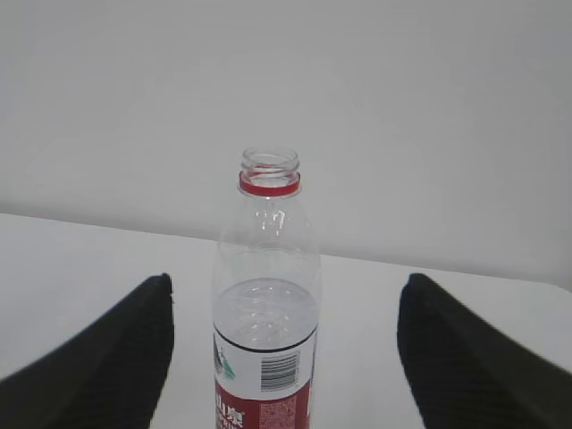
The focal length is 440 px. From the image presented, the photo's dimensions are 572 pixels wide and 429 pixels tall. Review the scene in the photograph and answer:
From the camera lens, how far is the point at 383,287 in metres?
0.50

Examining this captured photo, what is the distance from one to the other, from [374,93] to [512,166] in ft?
0.57

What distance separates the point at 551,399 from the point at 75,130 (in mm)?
591

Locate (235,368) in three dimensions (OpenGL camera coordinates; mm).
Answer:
(-29, -94, -244)

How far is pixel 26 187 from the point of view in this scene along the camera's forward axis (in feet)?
2.00

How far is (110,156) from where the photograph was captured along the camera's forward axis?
1.859 ft

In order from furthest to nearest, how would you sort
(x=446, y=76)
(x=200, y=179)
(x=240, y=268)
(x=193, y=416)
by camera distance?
1. (x=200, y=179)
2. (x=446, y=76)
3. (x=193, y=416)
4. (x=240, y=268)

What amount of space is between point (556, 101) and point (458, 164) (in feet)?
0.36

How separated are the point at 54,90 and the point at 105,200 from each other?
15.2 cm

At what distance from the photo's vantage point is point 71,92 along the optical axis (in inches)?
21.04

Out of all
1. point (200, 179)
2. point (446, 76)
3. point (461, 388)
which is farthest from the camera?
point (200, 179)

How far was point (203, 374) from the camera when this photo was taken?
14.74 inches

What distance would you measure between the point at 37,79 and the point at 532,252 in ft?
2.06

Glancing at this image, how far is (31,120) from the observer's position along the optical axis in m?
0.56

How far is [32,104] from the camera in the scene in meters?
0.55

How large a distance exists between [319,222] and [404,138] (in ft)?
0.49

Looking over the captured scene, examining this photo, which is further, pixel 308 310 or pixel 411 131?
pixel 411 131

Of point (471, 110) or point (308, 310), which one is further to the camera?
point (471, 110)

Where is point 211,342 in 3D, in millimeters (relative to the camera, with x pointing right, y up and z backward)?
(-71, -134, -409)

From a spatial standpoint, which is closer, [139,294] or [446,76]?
[139,294]

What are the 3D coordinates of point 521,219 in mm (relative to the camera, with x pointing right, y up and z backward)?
(270, -24, -512)

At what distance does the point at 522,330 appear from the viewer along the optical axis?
0.44m

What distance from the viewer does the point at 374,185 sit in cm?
52.3
